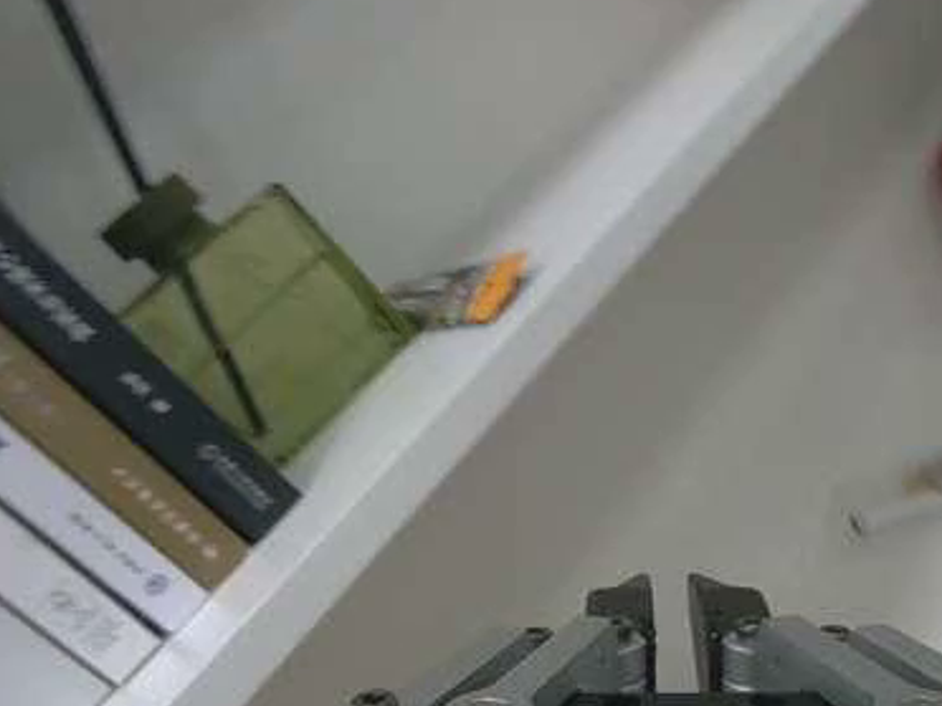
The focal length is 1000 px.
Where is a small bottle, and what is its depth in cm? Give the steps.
Pixel: (259, 312)
Edge pixels: (144, 196), (348, 399)
Size in pixels = √((348 - 144)² + (399 - 196)²) = 288 px
Real size ≈ 11.5 cm
Depth = focal length · real size / size in pixels = 1000 · 11.5 / 288 = 39.9 cm
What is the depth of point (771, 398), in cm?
72.8
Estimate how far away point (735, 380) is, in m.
0.71
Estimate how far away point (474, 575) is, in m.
0.59
